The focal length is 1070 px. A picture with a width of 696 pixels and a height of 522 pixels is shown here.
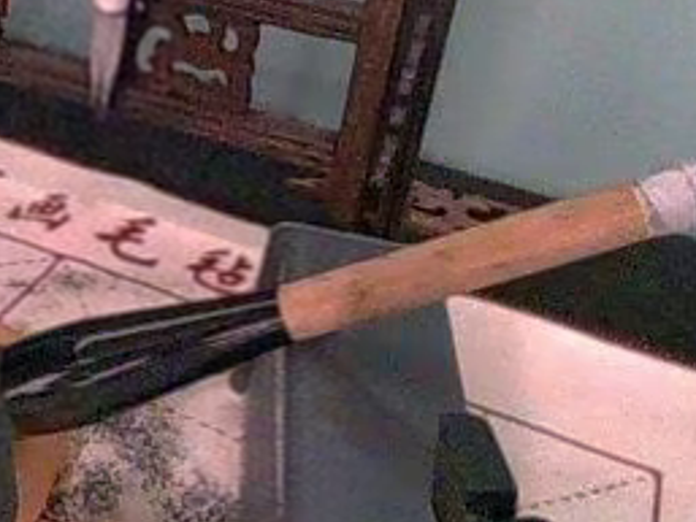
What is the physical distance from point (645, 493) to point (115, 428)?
0.498 feet

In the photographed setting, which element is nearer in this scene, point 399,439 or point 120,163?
point 399,439

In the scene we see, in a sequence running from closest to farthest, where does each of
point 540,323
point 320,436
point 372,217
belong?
point 320,436, point 372,217, point 540,323

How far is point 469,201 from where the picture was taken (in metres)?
0.441

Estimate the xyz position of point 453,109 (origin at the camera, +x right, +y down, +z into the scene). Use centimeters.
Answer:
(4.4, -6.5, 45.9)

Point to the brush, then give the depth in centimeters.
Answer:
(402, 269), 24.8 centimeters

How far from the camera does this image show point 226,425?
317 millimetres

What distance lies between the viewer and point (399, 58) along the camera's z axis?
315mm

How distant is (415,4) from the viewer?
0.308 metres

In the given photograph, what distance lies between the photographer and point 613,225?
233 mm

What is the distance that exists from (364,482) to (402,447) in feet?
0.045

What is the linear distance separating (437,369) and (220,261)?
136mm

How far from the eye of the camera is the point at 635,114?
0.438 meters

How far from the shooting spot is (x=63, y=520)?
0.279 m

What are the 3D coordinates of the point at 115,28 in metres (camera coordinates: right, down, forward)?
(-0.074, -0.074, 0.329)

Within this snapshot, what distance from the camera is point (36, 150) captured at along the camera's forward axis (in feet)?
1.363

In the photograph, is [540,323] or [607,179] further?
[607,179]
